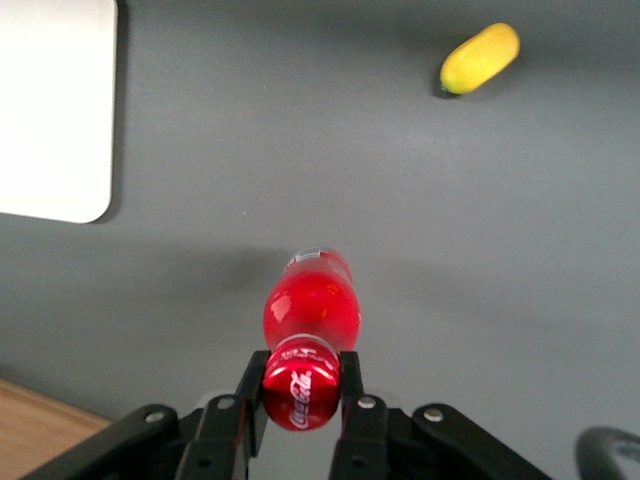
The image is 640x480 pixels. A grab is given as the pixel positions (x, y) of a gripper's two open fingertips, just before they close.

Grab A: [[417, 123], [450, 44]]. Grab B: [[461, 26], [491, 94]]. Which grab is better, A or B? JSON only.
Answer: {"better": "B", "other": "slips"}

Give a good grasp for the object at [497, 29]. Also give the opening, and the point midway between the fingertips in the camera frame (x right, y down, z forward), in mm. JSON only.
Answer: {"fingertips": [[458, 36], [489, 88]], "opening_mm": 64, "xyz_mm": [161, -191, 412]}

